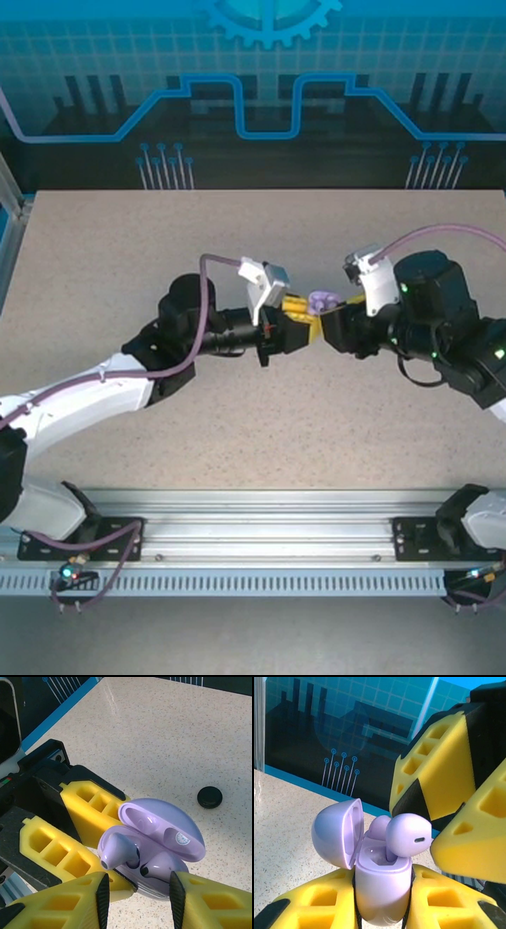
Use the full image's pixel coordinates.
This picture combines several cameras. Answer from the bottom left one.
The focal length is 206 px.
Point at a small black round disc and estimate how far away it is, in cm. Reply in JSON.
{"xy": [209, 797], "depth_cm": 41.3}
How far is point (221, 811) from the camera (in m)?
0.41
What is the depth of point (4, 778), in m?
0.13
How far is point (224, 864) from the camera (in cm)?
36.5
